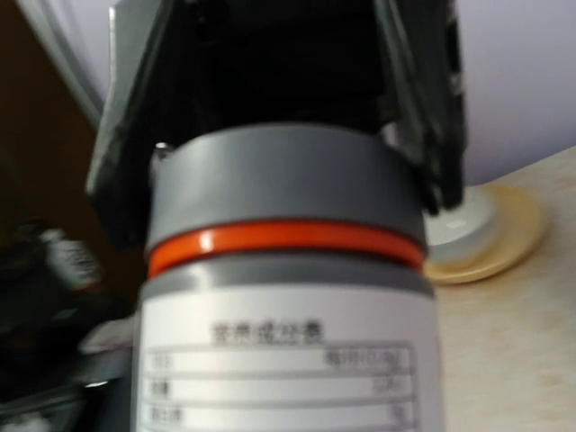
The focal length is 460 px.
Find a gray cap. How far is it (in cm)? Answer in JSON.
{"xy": [276, 171], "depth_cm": 6.2}
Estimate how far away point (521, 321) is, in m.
0.424
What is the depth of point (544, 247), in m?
0.494
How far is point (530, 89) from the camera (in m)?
0.654
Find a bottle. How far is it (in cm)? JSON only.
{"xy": [286, 306], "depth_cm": 5.5}
